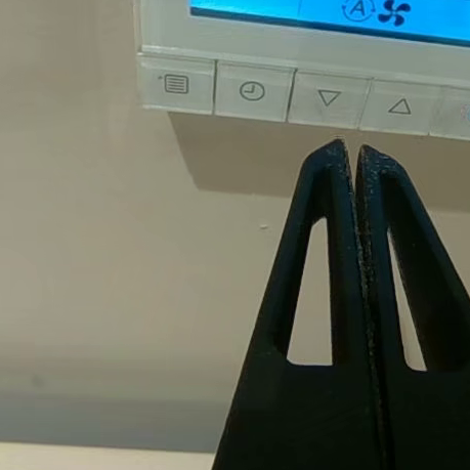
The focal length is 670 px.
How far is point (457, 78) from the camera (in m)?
0.141
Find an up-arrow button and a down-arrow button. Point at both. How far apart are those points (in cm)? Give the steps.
Up-arrow button: pixel (399, 108), depth ≈ 14.7 cm
Down-arrow button: pixel (328, 99), depth ≈ 14.5 cm
Gap across the image ≈ 1.6 cm
Depth gap = 14.7 - 14.5 = 0.2 cm
Straight-line distance = √(gap across the image² + depth gap²) = √(1.6² + 0.2²) = 1.6 cm
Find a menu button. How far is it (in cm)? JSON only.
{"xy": [174, 85], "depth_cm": 14.2}
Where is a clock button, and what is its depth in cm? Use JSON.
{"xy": [253, 91], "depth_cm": 14.4}
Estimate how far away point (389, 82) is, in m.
0.142
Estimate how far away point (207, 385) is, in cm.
28.1
